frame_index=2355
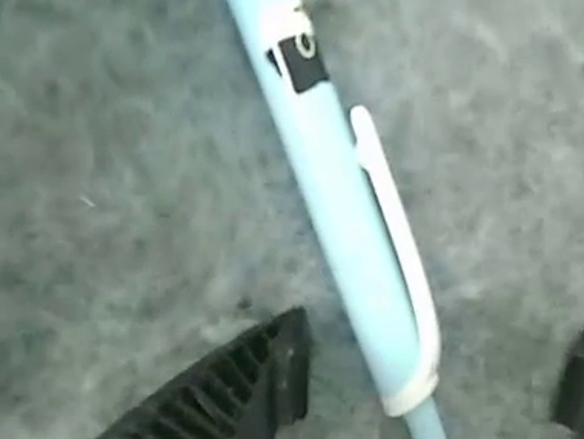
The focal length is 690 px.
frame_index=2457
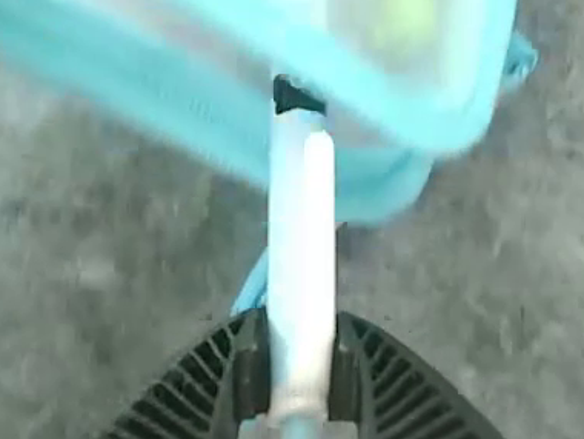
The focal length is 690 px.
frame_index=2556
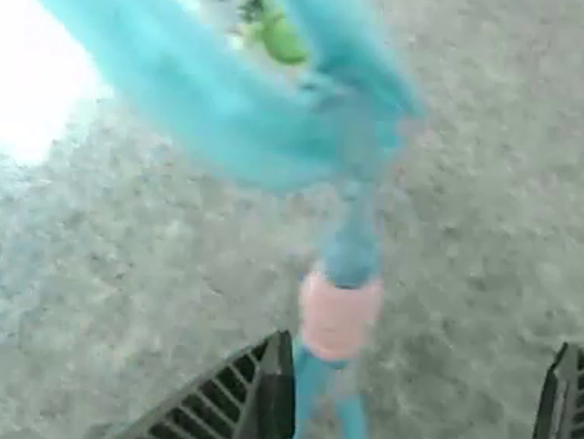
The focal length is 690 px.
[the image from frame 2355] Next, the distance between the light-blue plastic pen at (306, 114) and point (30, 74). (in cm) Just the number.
4.7
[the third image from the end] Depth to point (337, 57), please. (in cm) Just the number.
12.5
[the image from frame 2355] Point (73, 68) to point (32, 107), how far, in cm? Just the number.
0.9
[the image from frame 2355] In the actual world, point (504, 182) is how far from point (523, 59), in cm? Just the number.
2.3
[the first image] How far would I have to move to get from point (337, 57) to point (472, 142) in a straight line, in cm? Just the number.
3.0
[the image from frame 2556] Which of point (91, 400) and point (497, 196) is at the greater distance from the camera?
point (497, 196)
